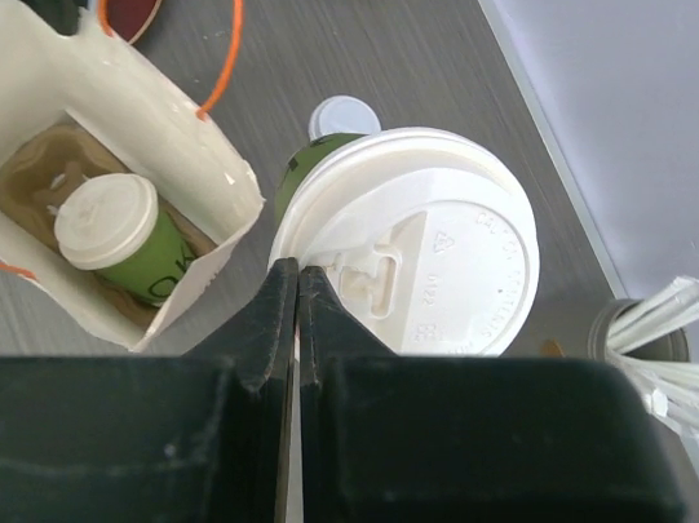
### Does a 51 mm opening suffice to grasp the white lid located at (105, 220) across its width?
No

